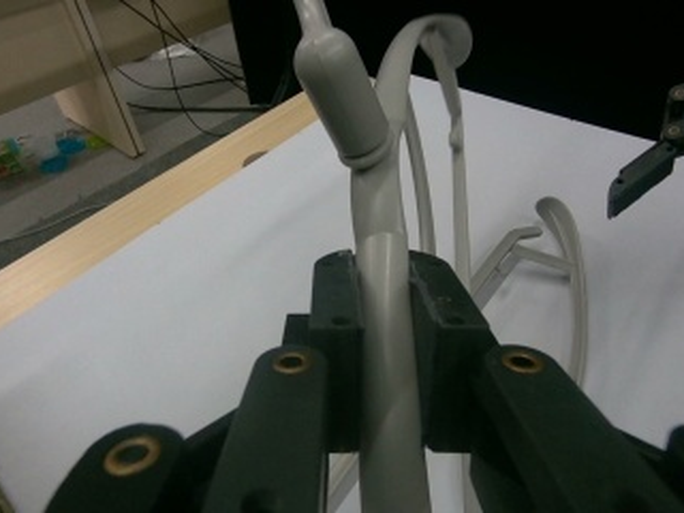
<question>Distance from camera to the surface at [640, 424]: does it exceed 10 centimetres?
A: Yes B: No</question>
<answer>A</answer>
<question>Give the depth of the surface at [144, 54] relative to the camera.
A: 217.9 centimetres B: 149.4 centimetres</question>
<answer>B</answer>
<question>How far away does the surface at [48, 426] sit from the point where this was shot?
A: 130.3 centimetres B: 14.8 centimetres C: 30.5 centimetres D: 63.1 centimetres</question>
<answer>C</answer>
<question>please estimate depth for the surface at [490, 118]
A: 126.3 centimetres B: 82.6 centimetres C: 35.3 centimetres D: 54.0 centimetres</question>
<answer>D</answer>
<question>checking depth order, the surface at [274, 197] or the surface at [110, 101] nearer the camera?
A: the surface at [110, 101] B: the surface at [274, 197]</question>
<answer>B</answer>
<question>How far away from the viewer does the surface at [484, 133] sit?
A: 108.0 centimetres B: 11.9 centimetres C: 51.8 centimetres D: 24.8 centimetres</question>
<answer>C</answer>
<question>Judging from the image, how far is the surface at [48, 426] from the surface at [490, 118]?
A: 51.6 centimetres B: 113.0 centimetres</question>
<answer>A</answer>
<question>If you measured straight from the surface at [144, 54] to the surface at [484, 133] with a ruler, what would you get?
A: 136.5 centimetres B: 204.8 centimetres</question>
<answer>A</answer>
